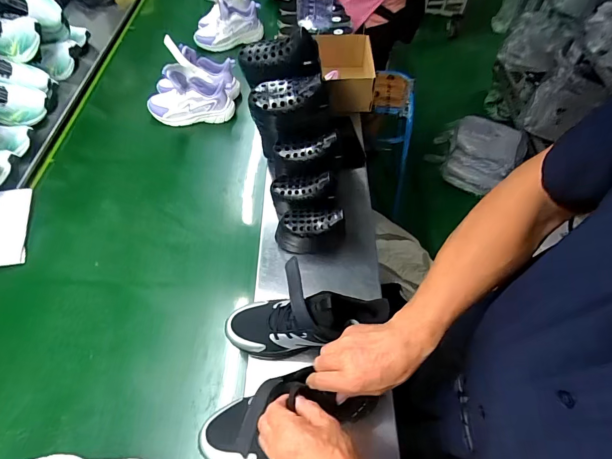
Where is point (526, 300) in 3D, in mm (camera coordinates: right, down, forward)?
(195, 63, 309)

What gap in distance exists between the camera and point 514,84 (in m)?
1.79

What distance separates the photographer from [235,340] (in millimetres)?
560

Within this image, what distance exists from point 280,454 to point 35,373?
510mm

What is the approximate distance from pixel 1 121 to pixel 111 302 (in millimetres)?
531

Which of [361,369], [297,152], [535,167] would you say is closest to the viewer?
[535,167]

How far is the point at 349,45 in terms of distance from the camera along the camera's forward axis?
3.161 ft

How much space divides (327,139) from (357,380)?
0.43 meters

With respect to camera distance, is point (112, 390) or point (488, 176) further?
point (488, 176)

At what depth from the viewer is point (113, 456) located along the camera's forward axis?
0.53 meters

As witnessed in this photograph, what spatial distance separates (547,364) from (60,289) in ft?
2.66

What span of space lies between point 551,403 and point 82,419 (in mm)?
643

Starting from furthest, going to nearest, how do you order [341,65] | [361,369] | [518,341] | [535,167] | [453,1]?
1. [453,1]
2. [341,65]
3. [361,369]
4. [535,167]
5. [518,341]

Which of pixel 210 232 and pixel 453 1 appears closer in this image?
pixel 210 232

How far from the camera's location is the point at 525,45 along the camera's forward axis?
1.78m

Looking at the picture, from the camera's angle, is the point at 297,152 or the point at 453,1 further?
the point at 453,1

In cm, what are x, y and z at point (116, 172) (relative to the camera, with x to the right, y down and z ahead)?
(-48.2, -14.4, 88.7)

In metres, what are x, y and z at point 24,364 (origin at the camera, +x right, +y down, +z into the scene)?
(-0.508, 0.244, 0.631)

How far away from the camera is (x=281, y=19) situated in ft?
3.56

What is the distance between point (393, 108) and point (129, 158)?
82.6 centimetres

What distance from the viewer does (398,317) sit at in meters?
0.42

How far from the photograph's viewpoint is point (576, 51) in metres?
1.39

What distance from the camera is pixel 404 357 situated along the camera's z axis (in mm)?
399
